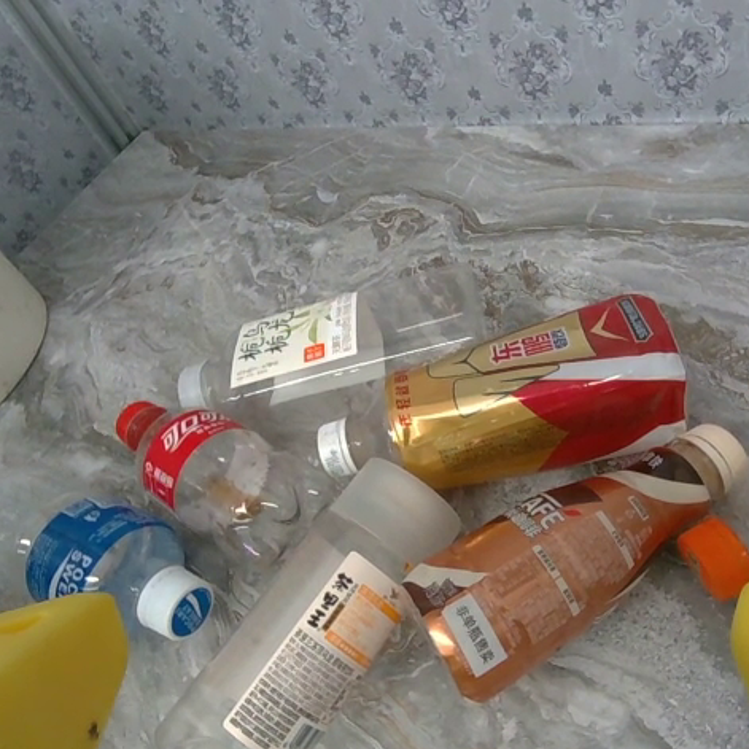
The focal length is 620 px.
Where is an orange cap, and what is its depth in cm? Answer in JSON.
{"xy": [711, 547], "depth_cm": 24.6}
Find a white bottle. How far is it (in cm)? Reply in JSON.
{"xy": [266, 698], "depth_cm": 24.7}
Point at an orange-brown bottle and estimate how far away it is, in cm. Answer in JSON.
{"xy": [527, 581], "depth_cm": 23.9}
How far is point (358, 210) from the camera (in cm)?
52.0
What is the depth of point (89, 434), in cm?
44.6
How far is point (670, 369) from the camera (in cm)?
27.3
